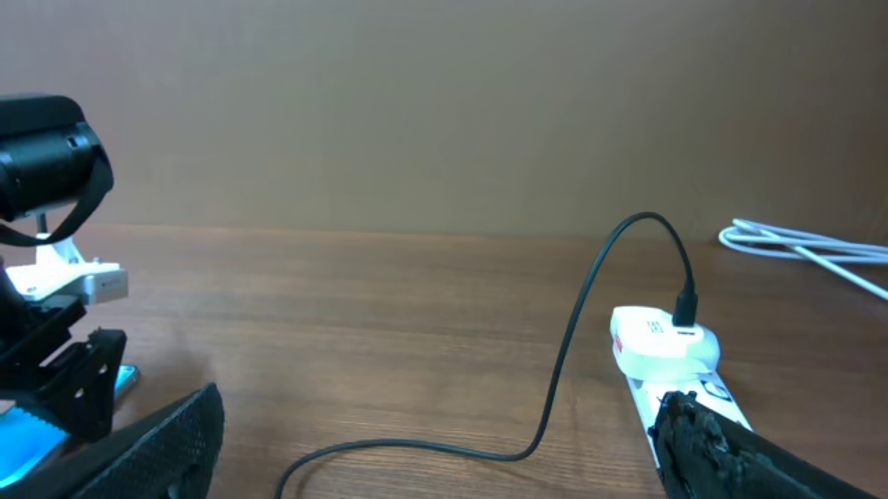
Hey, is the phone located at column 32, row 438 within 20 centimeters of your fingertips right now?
no

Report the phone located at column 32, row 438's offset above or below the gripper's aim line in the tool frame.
17.9 centimeters down

